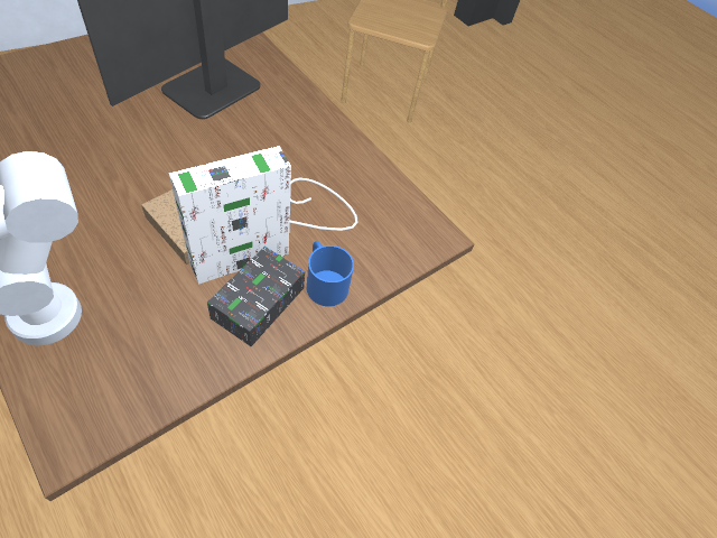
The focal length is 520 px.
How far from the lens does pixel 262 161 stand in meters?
0.905

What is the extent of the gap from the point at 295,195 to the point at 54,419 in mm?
657

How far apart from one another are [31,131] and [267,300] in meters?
0.754

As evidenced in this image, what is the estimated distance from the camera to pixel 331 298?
103.8 centimetres

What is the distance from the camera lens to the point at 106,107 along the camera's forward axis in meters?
1.310

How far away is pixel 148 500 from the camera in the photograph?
164.8 cm

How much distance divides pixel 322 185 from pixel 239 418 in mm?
989

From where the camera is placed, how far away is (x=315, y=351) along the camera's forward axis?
2013mm

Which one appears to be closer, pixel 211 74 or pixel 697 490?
pixel 211 74

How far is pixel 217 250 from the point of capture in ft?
3.269

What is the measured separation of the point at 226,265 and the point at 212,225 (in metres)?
0.132

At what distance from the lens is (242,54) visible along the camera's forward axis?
150.3cm

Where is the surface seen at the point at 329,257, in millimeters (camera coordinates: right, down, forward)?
(-58, -24, 1067)

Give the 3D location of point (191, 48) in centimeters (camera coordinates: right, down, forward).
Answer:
(-40.4, -53.1, 125.9)

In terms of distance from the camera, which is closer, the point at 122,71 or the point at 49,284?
the point at 49,284

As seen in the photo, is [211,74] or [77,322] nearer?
[77,322]

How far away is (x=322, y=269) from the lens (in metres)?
1.099

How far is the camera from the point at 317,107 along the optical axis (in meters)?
1.413

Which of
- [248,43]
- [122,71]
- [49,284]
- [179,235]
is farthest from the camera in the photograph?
[248,43]

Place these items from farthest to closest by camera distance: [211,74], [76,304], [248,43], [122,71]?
[248,43], [211,74], [122,71], [76,304]

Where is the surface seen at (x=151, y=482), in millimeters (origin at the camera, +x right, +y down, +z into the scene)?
(-665, 687, 1679)

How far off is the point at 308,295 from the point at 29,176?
0.527m

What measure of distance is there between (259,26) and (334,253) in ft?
2.420
